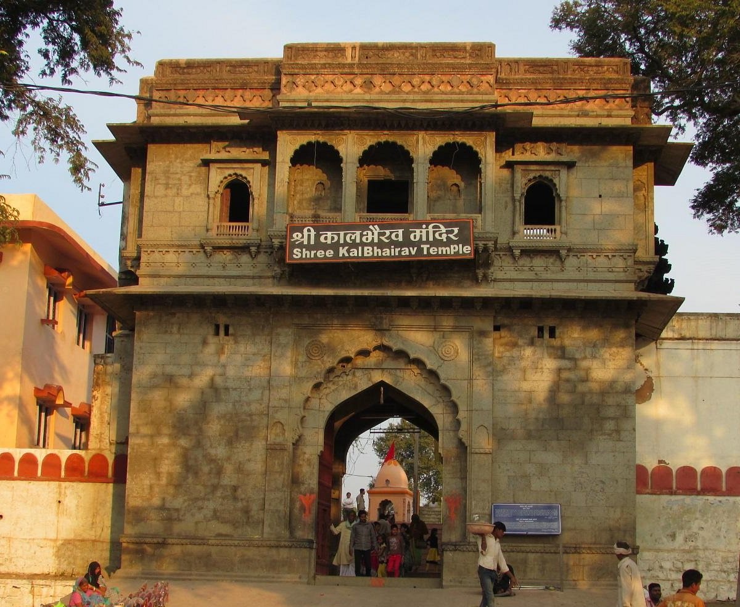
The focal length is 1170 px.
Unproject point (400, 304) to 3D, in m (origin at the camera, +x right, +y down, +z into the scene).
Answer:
(0.60, 0.02, 23.03)

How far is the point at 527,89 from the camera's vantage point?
23.9 meters

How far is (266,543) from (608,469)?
6.64 m

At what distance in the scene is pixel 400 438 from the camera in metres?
63.4

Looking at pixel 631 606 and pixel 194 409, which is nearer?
pixel 631 606

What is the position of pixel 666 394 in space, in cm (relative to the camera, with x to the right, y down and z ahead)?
(611, 187, 2408)

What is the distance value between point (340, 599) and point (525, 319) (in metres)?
6.64

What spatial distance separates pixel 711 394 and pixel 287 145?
33.0 ft

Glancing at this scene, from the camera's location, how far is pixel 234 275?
23469 millimetres

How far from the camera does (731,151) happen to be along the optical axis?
1112 inches

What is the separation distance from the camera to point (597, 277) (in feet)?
75.3

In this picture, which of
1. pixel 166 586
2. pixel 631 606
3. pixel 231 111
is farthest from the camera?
pixel 231 111

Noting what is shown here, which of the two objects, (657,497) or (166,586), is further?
(657,497)

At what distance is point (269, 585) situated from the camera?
21.4 metres

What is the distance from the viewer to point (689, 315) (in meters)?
24.3

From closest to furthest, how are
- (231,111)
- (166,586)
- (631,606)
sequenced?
(631,606), (166,586), (231,111)

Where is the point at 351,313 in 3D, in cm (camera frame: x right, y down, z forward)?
(-36, 20, 2314)

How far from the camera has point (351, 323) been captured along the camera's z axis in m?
23.1

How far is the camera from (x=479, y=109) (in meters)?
22.7

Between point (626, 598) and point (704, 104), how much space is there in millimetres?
18098

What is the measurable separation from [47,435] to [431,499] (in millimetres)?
31940

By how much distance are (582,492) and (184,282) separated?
884 centimetres

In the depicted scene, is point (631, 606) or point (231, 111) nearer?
point (631, 606)
